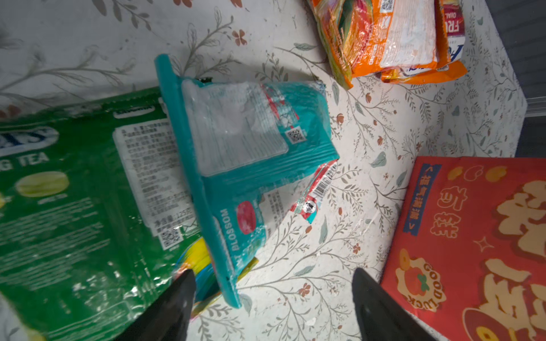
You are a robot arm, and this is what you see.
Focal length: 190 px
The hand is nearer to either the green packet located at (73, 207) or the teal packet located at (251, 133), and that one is the teal packet.
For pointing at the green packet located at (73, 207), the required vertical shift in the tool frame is up.
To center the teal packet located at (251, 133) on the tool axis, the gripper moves 0.013 m left and 0.050 m up.
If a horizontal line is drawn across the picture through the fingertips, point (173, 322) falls below it.
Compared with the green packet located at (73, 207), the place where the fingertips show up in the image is lower.
